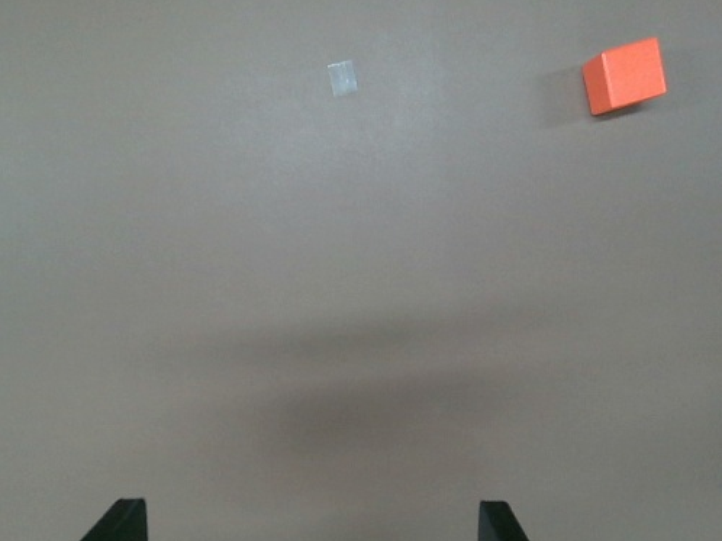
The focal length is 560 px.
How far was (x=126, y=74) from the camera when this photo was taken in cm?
55.6

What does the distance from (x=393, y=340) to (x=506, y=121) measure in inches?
9.63

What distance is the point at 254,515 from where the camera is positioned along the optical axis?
0.61 meters

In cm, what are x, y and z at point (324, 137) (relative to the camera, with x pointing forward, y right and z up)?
(56.1, -3.7, 13.1)

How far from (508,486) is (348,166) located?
1.253ft

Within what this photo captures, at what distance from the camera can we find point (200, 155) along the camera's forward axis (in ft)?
1.85

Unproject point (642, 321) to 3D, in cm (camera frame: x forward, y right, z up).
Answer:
(57.8, 29.0, -5.3)

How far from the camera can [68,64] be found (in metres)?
0.56

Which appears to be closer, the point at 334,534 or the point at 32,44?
the point at 32,44

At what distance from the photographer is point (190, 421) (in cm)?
59.9

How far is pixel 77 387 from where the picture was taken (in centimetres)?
59.7

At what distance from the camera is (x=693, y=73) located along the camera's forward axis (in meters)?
0.55

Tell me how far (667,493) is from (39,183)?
0.74 meters

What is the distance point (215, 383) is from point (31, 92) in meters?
0.35

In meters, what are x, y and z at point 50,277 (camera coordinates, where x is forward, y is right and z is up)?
(0.583, -0.327, -0.008)

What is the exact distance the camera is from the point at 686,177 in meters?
0.56

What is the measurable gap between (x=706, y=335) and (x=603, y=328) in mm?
106

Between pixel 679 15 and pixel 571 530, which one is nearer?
pixel 679 15

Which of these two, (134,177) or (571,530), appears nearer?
(134,177)

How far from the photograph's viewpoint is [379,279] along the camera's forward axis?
1.893 ft

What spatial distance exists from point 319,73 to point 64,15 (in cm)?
25.5
